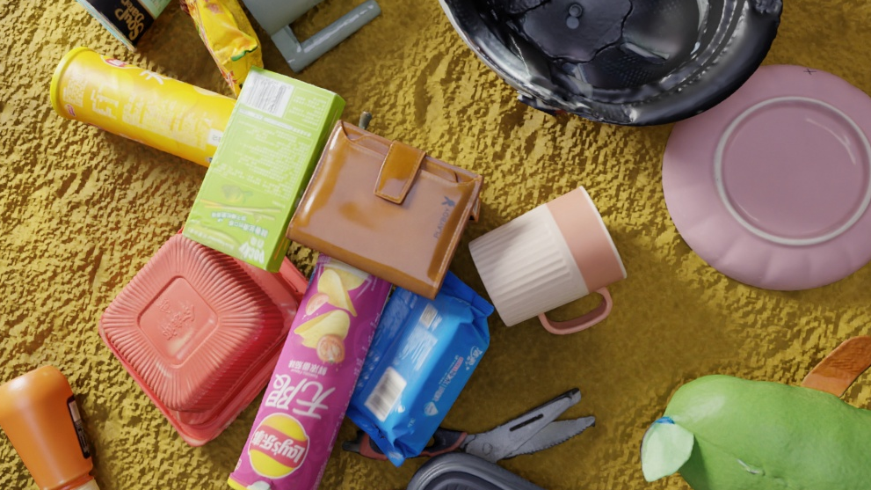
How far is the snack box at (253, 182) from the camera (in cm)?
67.2
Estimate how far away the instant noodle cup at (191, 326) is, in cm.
71.7
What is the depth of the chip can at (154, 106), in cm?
75.0
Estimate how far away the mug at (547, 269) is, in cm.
67.4
